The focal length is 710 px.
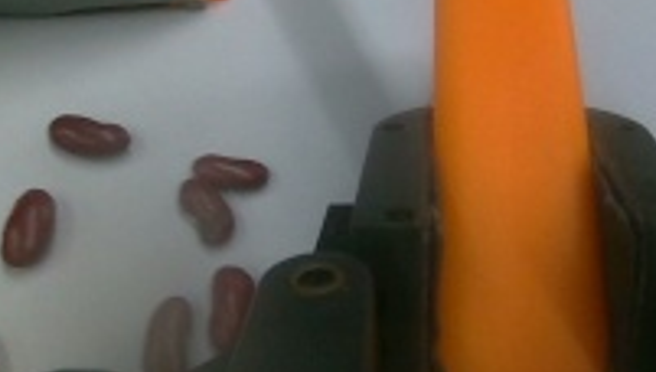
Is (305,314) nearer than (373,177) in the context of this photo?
Yes

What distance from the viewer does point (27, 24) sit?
17.8cm

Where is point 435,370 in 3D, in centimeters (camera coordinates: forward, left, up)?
(8.1, -1.2, -2.1)

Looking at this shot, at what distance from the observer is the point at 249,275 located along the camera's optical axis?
15.2 cm

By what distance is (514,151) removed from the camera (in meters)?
0.084

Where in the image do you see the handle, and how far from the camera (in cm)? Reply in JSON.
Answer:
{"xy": [504, 66], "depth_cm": 8.7}

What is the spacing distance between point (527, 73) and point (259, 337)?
0.153 feet

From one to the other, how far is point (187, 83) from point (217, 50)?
0.040ft

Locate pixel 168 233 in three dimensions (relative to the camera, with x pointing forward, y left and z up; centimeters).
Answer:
(15.6, 3.2, -0.9)

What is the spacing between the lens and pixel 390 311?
0.253ft

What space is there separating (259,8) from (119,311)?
0.086m

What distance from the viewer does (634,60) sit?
200 millimetres

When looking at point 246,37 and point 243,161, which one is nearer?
point 243,161

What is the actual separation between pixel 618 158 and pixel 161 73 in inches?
4.74

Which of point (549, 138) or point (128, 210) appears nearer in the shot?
point (549, 138)

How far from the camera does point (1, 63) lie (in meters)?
0.172

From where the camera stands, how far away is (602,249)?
0.266 ft

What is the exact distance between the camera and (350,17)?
19.3cm
